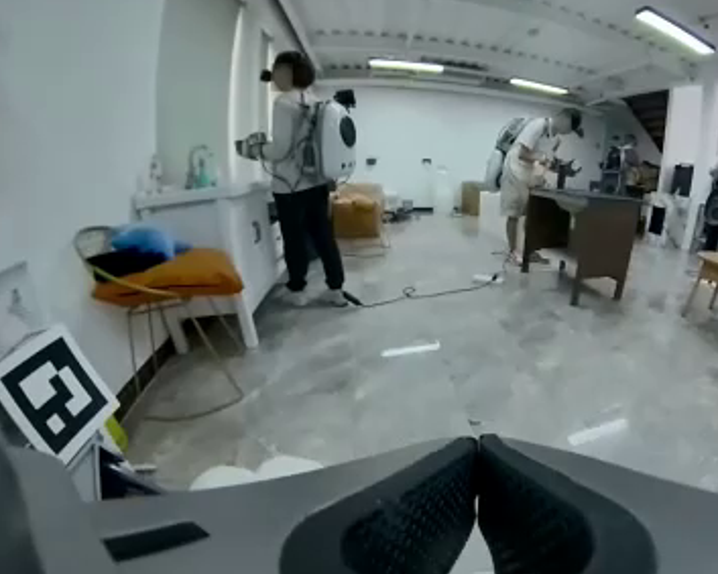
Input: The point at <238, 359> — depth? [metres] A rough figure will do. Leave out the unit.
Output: 1.7
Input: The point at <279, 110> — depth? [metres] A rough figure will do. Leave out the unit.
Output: 1.8
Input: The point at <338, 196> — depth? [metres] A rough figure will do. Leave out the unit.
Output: 3.9
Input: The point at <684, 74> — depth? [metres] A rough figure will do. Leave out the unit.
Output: 2.3
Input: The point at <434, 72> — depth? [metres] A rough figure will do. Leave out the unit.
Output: 4.8
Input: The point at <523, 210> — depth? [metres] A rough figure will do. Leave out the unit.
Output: 2.5
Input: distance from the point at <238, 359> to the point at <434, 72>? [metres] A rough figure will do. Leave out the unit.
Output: 5.6
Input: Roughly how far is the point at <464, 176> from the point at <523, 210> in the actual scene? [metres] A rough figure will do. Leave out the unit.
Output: 3.5
